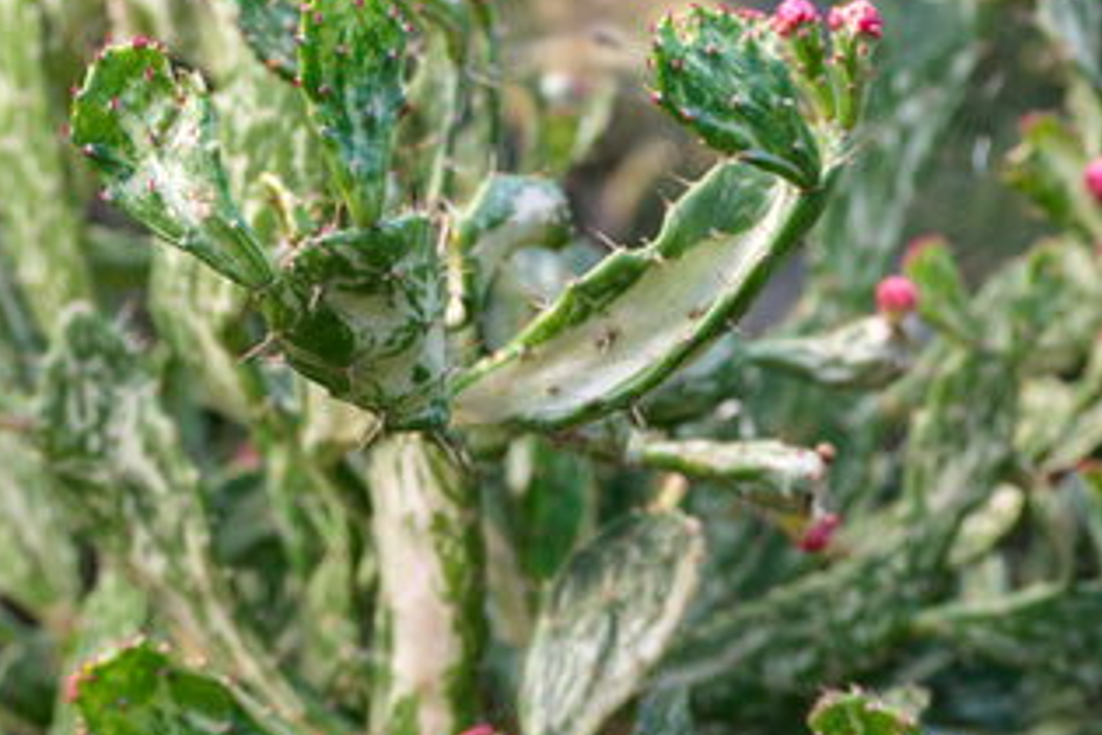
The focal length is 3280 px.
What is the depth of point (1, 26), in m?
1.347
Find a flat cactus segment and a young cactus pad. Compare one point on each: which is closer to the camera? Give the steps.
Flat cactus segment: pixel (19, 78), depth ≈ 134.4 cm
Young cactus pad: pixel (645, 306), depth ≈ 105.3 cm
Comparison: 105.3 < 134.4
Answer: young cactus pad
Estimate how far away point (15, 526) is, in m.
1.431
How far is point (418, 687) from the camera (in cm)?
120.3
